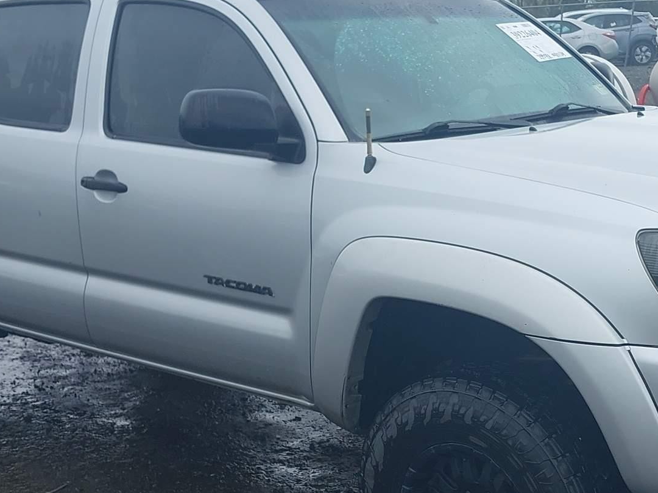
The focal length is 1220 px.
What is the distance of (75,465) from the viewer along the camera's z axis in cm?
528

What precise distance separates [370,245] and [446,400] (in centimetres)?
51

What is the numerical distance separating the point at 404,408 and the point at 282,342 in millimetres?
571

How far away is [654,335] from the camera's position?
119 inches

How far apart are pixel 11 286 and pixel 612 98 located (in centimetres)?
242

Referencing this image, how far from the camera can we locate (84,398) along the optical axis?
20.5 feet

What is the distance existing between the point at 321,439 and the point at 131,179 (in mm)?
1740

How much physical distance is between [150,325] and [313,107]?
100cm

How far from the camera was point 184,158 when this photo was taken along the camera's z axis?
4145mm

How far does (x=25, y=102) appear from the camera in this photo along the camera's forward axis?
485cm

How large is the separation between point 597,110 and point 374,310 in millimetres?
1443

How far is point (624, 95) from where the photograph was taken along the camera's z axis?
533 centimetres

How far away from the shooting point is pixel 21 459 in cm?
539

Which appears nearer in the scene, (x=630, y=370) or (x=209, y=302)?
(x=630, y=370)

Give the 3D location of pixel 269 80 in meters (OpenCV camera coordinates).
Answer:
(-0.19, -0.53, 4.01)

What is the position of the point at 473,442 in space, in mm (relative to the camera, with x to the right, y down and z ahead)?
(395, 534, 3289)

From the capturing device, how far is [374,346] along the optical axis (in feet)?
12.4

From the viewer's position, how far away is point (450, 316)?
3.50 m

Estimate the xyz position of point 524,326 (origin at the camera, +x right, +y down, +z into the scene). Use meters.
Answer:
(0.51, 0.21, 3.13)

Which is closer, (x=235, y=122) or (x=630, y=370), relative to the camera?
(x=630, y=370)
